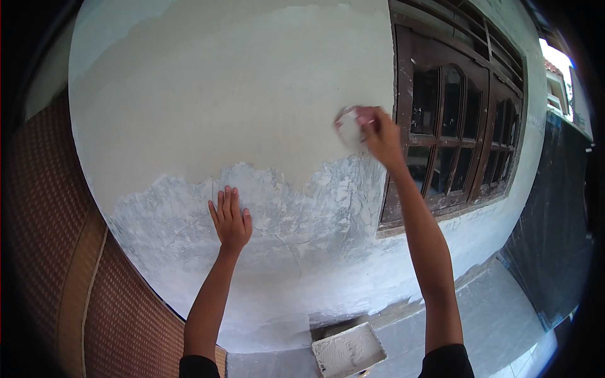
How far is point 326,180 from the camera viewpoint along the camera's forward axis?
1.488 feet

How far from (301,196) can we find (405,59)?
0.452 m

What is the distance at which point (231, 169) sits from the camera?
1.323 feet

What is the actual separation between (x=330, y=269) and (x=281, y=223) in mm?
275

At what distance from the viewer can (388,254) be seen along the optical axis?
641 millimetres

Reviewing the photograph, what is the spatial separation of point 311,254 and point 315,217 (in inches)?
5.68

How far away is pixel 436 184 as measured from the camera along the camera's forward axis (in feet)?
9.275

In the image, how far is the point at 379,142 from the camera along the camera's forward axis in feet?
1.103

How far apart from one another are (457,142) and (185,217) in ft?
2.908

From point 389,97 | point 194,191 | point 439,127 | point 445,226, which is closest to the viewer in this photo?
point 389,97

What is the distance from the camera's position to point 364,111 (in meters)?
0.352

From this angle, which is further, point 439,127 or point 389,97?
point 439,127

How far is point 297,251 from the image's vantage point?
1.835 ft

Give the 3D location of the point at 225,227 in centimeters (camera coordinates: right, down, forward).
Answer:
(-18.9, 8.3, 44.4)

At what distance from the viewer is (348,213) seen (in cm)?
51.5

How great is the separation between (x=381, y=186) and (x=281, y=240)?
1.010 feet

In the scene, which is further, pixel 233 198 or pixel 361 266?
pixel 361 266

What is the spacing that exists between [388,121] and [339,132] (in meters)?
0.110

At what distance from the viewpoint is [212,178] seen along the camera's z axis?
40.2 centimetres

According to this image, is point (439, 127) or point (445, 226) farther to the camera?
point (445, 226)

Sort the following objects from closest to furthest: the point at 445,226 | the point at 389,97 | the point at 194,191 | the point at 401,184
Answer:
the point at 401,184
the point at 389,97
the point at 194,191
the point at 445,226

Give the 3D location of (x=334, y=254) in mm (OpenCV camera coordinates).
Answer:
(101, 190, 586)

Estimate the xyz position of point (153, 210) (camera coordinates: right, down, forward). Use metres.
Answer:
(-0.407, 0.047, 0.415)
